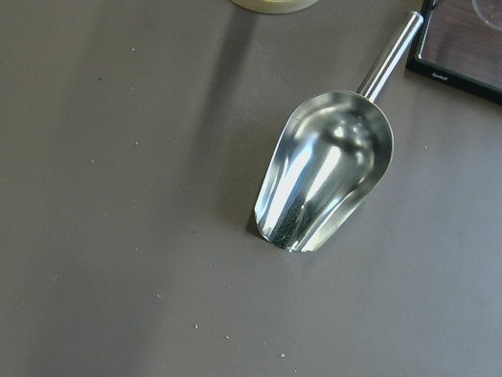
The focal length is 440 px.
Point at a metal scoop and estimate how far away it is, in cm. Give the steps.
Pixel: (325, 173)
Endpoints: (308, 99), (388, 165)
Size in the image = √((388 - 308)² + (165 - 99)²) = 104 px
Physical size ≈ 9.0 cm
Depth = focal length × physical size / size in the image = 440 × 9.0 / 104 = 38.1 cm
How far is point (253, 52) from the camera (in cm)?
43.4
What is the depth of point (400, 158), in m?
0.43
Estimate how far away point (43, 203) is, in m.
0.39
